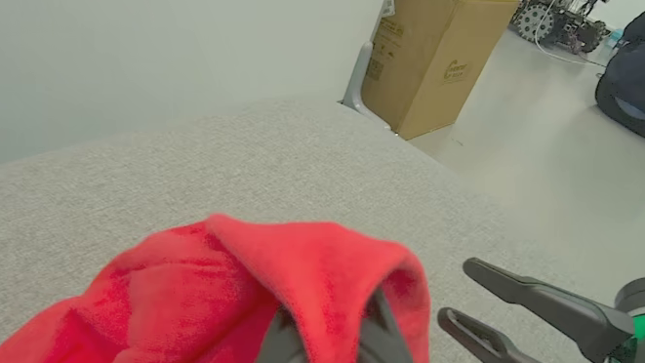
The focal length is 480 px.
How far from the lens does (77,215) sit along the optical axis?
29.1 centimetres

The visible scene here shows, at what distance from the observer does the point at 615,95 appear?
1.939 m

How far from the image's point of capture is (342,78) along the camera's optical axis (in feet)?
3.967

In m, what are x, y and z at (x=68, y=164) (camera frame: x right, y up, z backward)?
(-0.171, 0.012, -0.320)

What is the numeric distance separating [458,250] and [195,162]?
22.2cm

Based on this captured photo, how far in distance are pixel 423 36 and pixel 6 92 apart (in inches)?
32.88

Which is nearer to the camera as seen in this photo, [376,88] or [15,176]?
[15,176]

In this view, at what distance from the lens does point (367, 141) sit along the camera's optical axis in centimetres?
48.4

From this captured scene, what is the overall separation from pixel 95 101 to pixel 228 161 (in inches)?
16.94

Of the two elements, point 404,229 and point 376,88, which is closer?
point 404,229

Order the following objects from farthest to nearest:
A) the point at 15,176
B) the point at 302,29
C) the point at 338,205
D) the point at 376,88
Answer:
the point at 376,88
the point at 302,29
the point at 338,205
the point at 15,176

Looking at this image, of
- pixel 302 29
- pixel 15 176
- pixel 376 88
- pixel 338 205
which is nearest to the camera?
pixel 15 176

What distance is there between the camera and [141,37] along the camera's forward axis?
27.97 inches

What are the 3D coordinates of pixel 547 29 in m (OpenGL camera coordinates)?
(1.114, 0.747, -2.417)

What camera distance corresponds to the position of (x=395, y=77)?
1184mm

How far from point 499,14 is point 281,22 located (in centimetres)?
55.7

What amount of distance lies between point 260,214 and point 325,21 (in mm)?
777

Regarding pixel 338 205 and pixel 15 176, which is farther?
pixel 338 205

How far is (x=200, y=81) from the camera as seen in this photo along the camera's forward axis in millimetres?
865

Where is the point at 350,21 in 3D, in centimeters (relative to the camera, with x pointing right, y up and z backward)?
(6.4, 35.2, -109.3)

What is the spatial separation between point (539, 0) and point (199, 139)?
8.104 feet

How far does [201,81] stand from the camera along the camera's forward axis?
865mm

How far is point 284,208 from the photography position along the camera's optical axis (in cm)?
35.6
